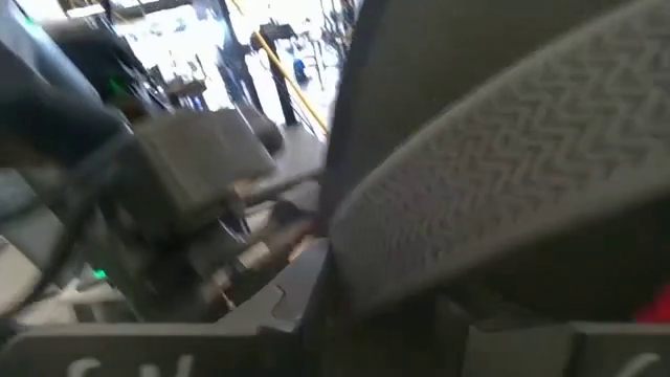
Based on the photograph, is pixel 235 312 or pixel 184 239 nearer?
pixel 235 312

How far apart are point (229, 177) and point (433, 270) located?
0.093 metres

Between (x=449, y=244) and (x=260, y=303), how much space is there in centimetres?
3.7

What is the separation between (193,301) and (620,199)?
147mm

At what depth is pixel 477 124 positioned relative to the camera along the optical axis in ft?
0.198

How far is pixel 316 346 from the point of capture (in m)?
0.076

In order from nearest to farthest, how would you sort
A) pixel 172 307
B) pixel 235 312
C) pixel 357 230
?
pixel 235 312
pixel 357 230
pixel 172 307

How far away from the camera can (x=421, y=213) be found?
0.067 metres

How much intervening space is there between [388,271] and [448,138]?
0.100ft

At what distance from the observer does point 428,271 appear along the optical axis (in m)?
0.066

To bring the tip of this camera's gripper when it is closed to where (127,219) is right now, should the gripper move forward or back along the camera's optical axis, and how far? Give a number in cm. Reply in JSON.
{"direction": "forward", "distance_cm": 3.9}

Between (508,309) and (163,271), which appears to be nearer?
(508,309)

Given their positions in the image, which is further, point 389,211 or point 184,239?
point 184,239

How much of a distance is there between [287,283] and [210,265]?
0.318 feet

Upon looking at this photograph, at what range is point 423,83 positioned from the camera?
8.6 centimetres

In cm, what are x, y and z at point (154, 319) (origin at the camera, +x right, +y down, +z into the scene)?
(-7.3, 5.3, 13.8)

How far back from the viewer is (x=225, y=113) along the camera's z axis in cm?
14.3

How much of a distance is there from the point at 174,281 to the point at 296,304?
10.6cm

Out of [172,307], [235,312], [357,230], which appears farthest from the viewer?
[172,307]

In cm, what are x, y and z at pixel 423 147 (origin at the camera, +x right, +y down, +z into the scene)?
(1.8, -0.9, 6.7)

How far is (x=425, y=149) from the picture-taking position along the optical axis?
0.220ft

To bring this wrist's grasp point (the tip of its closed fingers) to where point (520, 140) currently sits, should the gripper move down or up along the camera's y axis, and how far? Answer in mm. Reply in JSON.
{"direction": "up", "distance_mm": 27}

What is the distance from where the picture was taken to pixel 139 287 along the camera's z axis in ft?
0.462

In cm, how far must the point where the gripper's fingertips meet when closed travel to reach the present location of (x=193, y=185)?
6.7

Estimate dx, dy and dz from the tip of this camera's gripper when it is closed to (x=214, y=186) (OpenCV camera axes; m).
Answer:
(-0.055, -0.020, 0.019)

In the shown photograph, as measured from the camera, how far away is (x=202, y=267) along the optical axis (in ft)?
0.504

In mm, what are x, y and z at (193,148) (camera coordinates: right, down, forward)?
(-53, -16, 129)
